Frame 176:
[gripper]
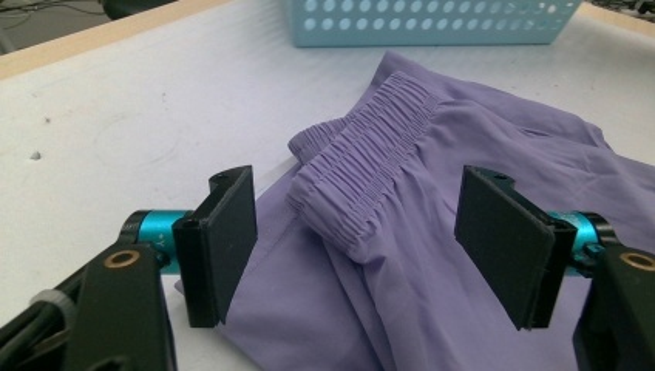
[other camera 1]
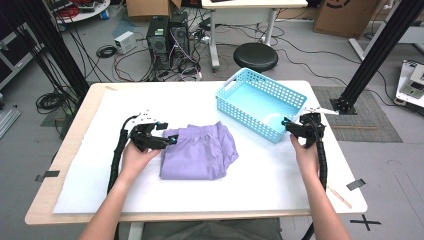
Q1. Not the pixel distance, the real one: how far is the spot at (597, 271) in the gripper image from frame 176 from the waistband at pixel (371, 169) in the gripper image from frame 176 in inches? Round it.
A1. Measured in 3D, the distance from the spot at (597, 271) in the gripper image from frame 176 to the waistband at pixel (371, 169) in the gripper image from frame 176 is 4 inches.

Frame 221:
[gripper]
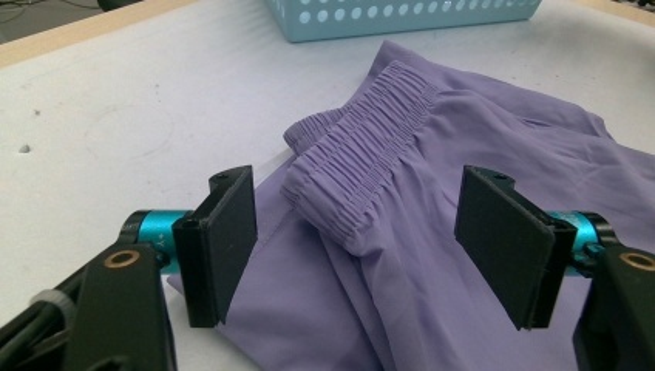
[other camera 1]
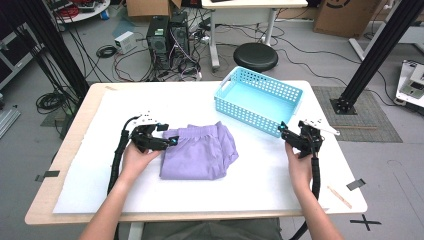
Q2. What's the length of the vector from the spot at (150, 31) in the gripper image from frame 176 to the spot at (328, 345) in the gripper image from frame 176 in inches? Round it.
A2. The straight-line distance between the spot at (150, 31) in the gripper image from frame 176 and the spot at (328, 345) in the gripper image from frame 176 is 12 inches.

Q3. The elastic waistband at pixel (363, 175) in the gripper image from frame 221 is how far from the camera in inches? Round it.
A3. The distance from the camera to the elastic waistband at pixel (363, 175) in the gripper image from frame 221 is 6 inches.

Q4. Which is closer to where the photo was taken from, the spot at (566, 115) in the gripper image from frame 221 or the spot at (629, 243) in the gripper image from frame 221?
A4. Weighing the spot at (566, 115) in the gripper image from frame 221 against the spot at (629, 243) in the gripper image from frame 221 for camera distance, the nearer is the spot at (629, 243) in the gripper image from frame 221.

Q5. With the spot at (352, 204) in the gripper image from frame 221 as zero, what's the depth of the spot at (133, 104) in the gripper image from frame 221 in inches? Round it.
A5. From the camera, the spot at (133, 104) in the gripper image from frame 221 is more distant than the spot at (352, 204) in the gripper image from frame 221 by 3 inches.

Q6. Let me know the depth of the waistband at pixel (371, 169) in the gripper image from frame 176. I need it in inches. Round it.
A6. From the lens, the waistband at pixel (371, 169) in the gripper image from frame 176 is about 7 inches away.

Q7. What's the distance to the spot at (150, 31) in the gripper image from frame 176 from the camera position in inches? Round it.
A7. The spot at (150, 31) in the gripper image from frame 176 appears at a camera distance of 12 inches.

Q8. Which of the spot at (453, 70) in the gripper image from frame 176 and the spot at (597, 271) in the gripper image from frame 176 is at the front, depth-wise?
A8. Of the spot at (453, 70) in the gripper image from frame 176 and the spot at (597, 271) in the gripper image from frame 176, the lower depth value goes to the spot at (597, 271) in the gripper image from frame 176.

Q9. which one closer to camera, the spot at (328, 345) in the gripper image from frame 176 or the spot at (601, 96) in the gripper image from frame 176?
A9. Of the spot at (328, 345) in the gripper image from frame 176 and the spot at (601, 96) in the gripper image from frame 176, nearest the camera position is the spot at (328, 345) in the gripper image from frame 176.

